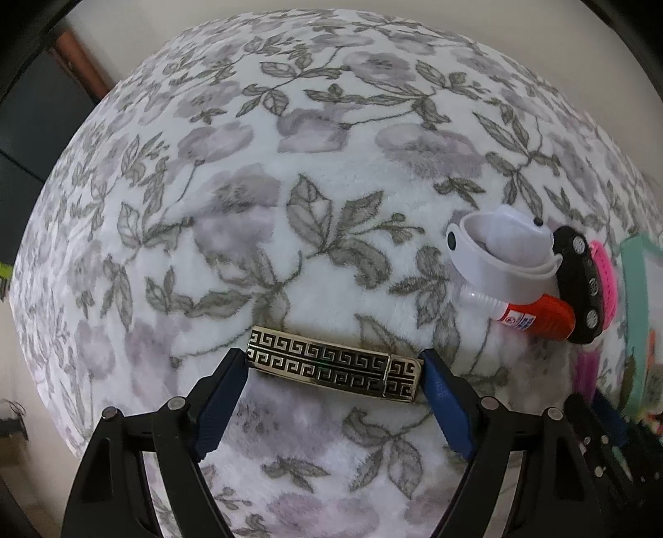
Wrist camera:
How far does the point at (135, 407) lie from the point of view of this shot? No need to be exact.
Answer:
12 cm
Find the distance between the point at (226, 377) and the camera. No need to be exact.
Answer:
9 cm
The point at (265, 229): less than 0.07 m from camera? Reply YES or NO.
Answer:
NO
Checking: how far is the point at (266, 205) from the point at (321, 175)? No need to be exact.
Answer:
4 cm
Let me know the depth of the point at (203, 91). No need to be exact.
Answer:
18 cm
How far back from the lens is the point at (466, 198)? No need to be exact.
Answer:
13 cm
